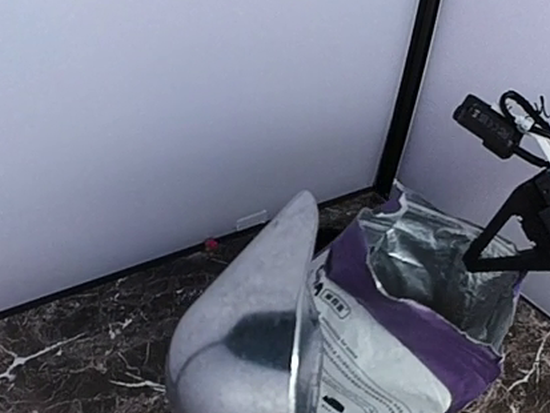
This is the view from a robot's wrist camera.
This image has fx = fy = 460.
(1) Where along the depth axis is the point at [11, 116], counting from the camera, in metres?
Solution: I'd say 0.482 metres.
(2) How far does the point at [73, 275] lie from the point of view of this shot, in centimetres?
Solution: Approximately 65.0 centimetres.
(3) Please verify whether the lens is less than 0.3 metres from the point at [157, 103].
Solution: no
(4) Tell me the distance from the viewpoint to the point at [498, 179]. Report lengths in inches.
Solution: Somewhere near 31.3 inches.
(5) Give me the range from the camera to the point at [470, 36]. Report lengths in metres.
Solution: 0.765 metres from the camera.
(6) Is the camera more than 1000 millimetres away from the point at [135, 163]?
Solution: no
